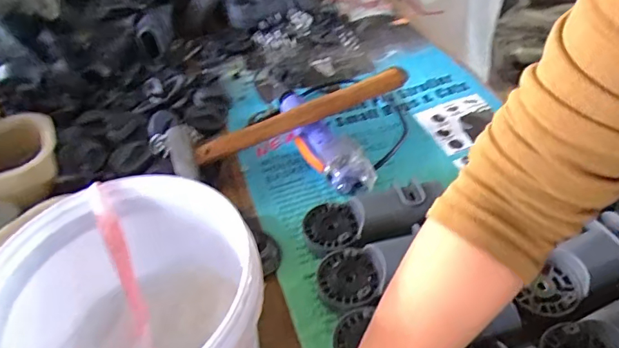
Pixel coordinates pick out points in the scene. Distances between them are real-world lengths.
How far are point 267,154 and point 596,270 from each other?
0.40m

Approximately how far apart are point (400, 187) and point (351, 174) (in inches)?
2.34

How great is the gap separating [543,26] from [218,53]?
182.6 cm

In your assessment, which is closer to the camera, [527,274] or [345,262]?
[527,274]

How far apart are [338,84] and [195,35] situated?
0.30 metres

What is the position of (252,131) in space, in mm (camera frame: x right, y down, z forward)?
(-72, -54, 570)

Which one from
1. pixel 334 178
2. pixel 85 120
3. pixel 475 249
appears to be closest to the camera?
pixel 475 249

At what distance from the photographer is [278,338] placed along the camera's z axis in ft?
1.42

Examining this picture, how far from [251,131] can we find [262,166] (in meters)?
0.06

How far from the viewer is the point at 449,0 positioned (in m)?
1.43

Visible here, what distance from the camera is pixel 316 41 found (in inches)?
33.09

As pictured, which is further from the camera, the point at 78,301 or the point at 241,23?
the point at 241,23

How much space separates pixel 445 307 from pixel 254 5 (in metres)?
0.72

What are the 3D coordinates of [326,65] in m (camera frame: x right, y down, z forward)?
(0.030, -0.188, 0.784)

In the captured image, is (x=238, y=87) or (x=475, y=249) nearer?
(x=475, y=249)

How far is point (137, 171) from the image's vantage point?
1.888ft

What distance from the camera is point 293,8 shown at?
2.855ft

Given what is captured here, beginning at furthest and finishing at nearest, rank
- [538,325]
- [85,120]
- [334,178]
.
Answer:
[85,120], [334,178], [538,325]

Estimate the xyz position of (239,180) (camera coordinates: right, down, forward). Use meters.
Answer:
(-0.091, 0.008, 0.593)

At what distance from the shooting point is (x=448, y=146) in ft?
2.00

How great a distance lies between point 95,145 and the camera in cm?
60.5

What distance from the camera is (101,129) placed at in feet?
2.07

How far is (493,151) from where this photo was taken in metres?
0.27
